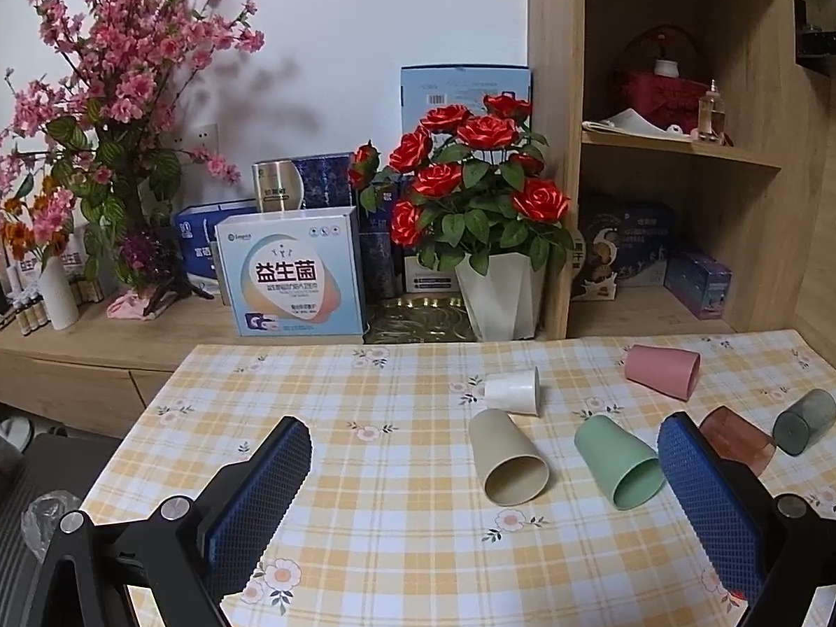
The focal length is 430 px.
If the boxed product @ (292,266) is dragged toward the green cup @ (626,471), which side of the boxed product leads, left or right?
=> Right
If rows were numbered upward starting from the bottom edge, which of the boxed product or the beige cup @ (513,474) would be in a lower-numbered row?
=> The beige cup
Hauling the boxed product over to the beige cup @ (513,474), which side of the boxed product is the leading side, left or right?
=> Right
With a single light equally far from each, which of the beige cup @ (513,474) or the boxed product would shade a bigger patch of the surface behind it?
=> The boxed product
Should the robot plan a narrower path for the boxed product than for the beige cup @ (513,474)?
=> No
To help someone find the red cup @ (665,370), should I tell them to look right of the beige cup @ (513,474) in the image?
=> Yes
